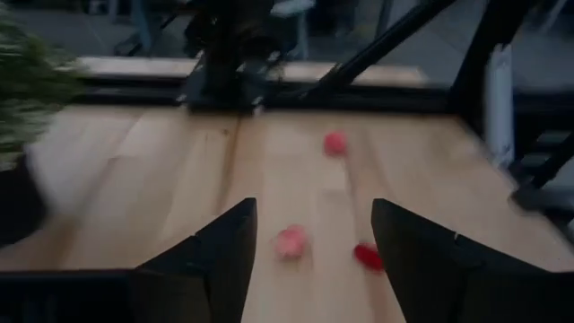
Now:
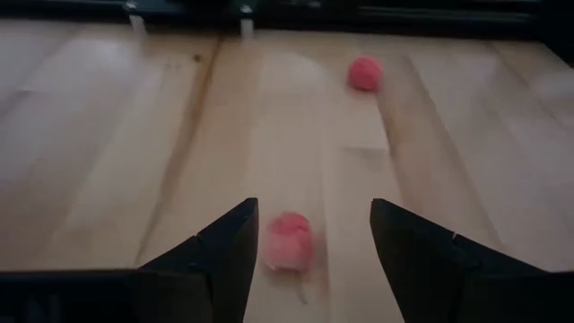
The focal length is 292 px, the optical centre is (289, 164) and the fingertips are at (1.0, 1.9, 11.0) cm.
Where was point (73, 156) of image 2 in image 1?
[155, 200]
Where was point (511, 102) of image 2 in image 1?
[432, 160]
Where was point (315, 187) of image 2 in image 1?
[306, 215]
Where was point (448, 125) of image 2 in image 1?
[390, 177]
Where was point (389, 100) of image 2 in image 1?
[351, 161]
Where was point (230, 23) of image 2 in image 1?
[245, 108]
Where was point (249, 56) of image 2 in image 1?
[260, 131]
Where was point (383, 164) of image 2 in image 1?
[346, 202]
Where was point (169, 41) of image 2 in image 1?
[206, 120]
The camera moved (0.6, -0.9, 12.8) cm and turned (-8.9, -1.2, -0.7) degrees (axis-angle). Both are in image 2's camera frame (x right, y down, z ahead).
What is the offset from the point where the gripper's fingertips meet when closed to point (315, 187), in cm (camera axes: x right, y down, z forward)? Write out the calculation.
Match in image 1: (306, 215)
Lens distortion: small
Without the rotation = (306, 215) rotated by (8.9, 1.2, 0.7) degrees = (312, 169)
Parallax in y = 169 − 187 = -18 px
Pixels from centre = 169 − 164 = 5 px
Depth = (focal length × move down − pixels from centre × move ahead) ÷ parallax = (292 × (-0.9) − 5 × 12.8) ÷ (-18) = (-262.8 − 64) ÷ (-18) = -326.8 ÷ (-18) = 18.2 cm
Right of the camera = (x − centre x) × depth ÷ focal length = (315 − 289) × 18.2 ÷ 292 = 1.6 cm
Down from the camera = (y − centre y) × depth ÷ focal length = (187 − 164) × 18.2 ÷ 292 = 1.4 cm
Offset = (right, down, depth) − fingertips = (1.6, 1.4, 18.2) − (1.0, 1.9, 11.0) = (0.6, -0.5, 7.2) cm
Between the fingers? no
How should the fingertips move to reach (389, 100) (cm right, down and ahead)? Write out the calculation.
Match in image 1: (351, 161)
Lens distortion: small
Without the rotation = (351, 161) rotated by (8.9, 1.2, 0.7) degrees = (359, 116)
Parallax in x = 359 − 389 = -30 px
Pixels from centre = 359 − 289 = 70 px
Depth = (focal length × move right − pixels from centre × move ahead) ÷ parallax = (292 × 0.6 − 70 × 12.8) ÷ (-30) = (175.2 − 896) ÷ (-30) = -720.8 ÷ (-30) = 24.0 cm
Right of the camera = (x − centre x) × depth ÷ focal length = (389 − 289) × 24.0 ÷ 292 = 8.2 cm
Down from the camera = (y − centre y) × depth ÷ focal length = (100 − 164) × 24.0 ÷ 292 = -5.3 cm
Offset = (right, down, depth) − fingertips = (8.2, -5.3, 24.0) − (1.0, 1.9, 11.0) = (7.2, -7.2, 13.0) cm
Between the fingers? no
